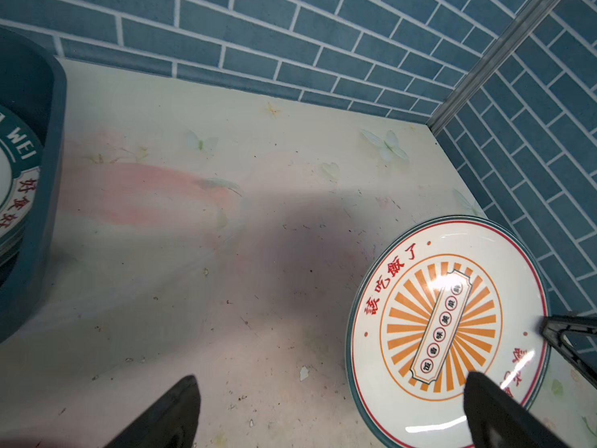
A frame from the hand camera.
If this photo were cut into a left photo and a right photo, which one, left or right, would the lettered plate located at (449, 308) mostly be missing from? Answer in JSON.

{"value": "left"}

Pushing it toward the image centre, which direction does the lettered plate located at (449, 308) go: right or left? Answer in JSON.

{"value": "left"}

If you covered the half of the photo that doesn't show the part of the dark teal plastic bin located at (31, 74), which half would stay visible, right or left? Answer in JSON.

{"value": "left"}

